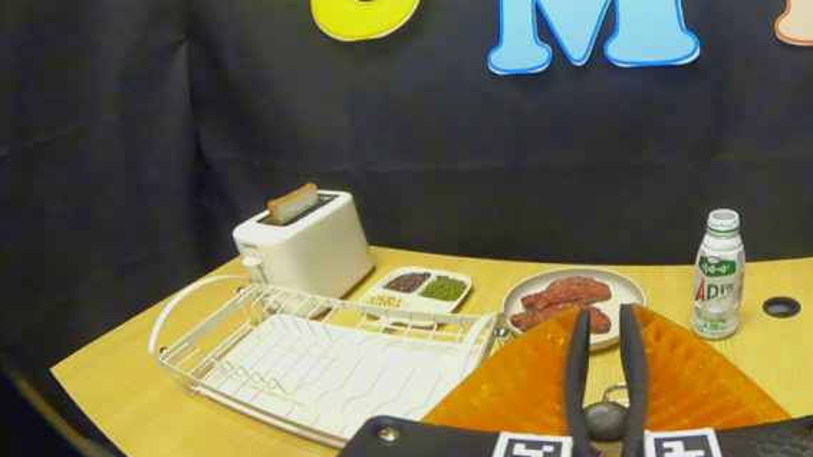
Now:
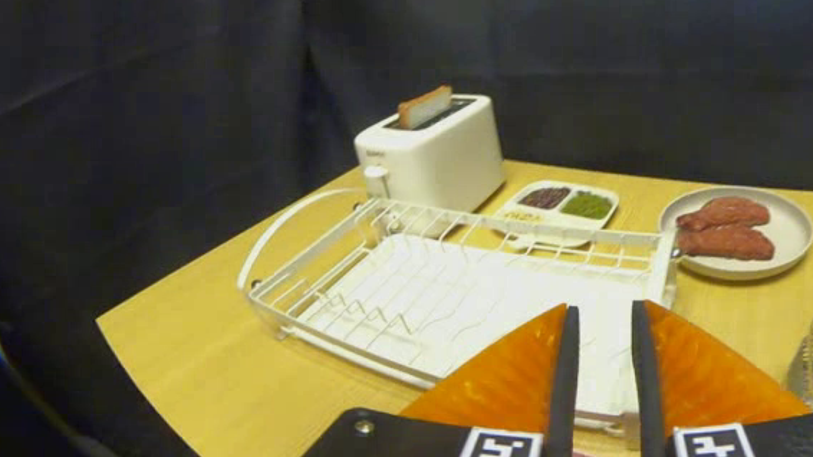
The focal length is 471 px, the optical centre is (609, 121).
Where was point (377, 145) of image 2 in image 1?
[251, 239]
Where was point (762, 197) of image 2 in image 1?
[602, 275]
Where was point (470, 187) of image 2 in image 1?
[336, 275]
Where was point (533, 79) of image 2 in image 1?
[392, 174]
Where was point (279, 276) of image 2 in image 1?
[181, 345]
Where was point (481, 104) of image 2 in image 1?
[344, 199]
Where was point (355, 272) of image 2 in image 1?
[243, 344]
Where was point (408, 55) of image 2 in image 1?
[282, 148]
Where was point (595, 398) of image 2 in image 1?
hidden
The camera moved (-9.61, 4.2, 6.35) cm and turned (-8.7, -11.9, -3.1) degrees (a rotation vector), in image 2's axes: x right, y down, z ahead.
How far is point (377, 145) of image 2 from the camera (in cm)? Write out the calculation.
Match in image 1: (251, 239)
Lens distortion: too large to triangulate
Depth ≈ 54.8 cm
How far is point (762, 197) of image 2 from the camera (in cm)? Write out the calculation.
Match in image 1: (602, 275)
Lens distortion: too large to triangulate
Depth ≈ 63.3 cm
